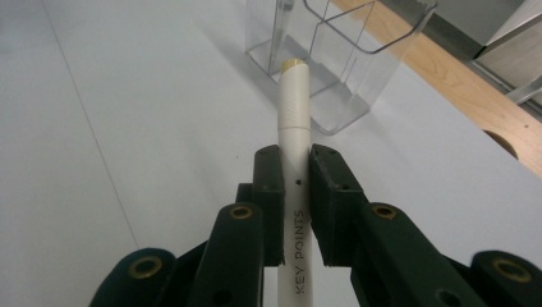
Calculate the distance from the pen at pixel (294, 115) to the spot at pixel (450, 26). ~170.0 cm.
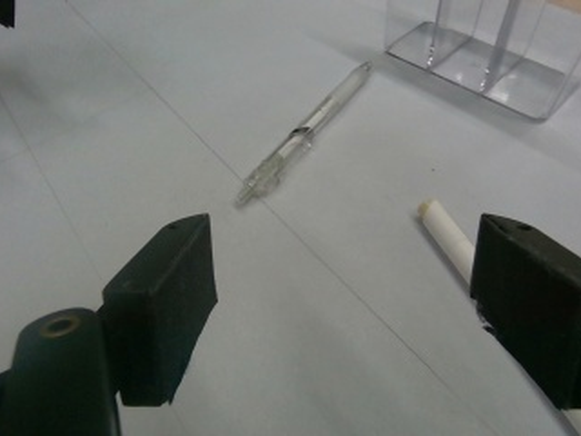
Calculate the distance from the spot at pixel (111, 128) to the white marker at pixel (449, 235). ~22.9 cm.
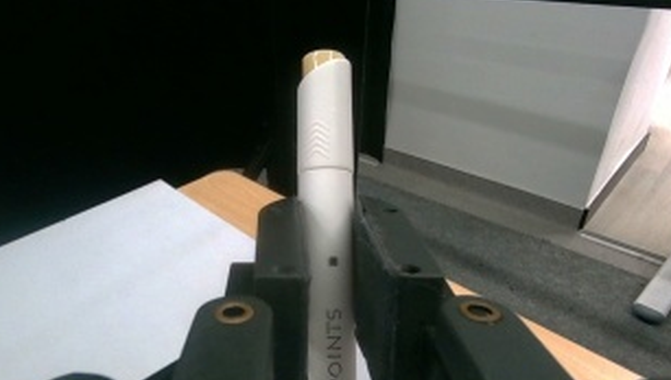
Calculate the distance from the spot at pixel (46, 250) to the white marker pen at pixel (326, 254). ~45.7 cm.
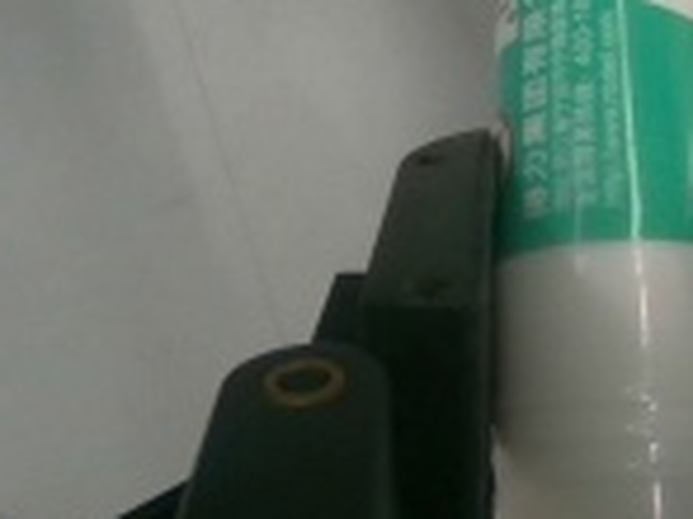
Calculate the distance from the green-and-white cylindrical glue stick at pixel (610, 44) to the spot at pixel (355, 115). ~9.6 cm.
